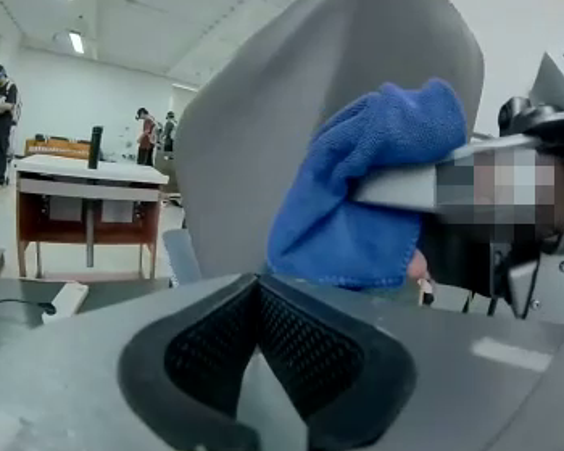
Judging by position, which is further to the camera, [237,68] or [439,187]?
[237,68]

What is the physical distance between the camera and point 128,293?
2.934 feet

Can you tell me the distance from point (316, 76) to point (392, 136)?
7.1cm

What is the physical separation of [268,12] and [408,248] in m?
3.612

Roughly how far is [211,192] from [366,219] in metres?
0.113

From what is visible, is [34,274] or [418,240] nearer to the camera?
[418,240]

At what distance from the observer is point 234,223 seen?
0.183m

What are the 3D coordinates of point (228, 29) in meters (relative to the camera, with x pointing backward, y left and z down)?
(-2.719, 0.738, -2.804)

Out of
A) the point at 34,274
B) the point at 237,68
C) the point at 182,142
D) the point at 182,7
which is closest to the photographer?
the point at 237,68

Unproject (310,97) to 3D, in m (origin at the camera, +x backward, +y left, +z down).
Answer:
(-0.139, -0.020, -0.079)

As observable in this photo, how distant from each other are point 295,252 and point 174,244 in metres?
0.408

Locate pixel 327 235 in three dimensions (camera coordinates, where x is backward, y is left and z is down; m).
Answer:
(-0.150, -0.028, 0.007)

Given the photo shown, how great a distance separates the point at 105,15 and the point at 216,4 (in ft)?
6.580

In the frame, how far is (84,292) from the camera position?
77.0 centimetres

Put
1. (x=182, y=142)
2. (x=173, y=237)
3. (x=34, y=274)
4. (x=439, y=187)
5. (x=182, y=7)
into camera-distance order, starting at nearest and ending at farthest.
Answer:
(x=439, y=187)
(x=182, y=142)
(x=173, y=237)
(x=34, y=274)
(x=182, y=7)

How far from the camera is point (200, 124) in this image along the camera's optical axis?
0.170m

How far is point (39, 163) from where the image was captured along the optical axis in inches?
24.16

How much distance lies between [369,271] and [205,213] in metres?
0.127

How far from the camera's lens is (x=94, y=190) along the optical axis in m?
0.787

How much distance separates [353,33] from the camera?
12.2 cm

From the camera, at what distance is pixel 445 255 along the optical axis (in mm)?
156

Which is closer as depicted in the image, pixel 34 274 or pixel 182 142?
pixel 182 142

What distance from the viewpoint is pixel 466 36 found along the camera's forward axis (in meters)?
0.189
